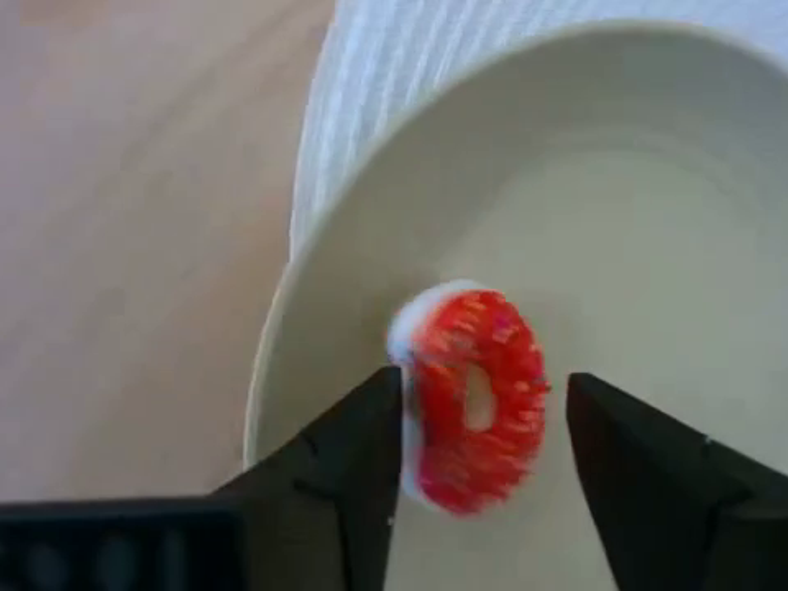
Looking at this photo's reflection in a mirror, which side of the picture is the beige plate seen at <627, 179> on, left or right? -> left
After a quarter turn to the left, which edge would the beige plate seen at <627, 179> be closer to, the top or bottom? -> top
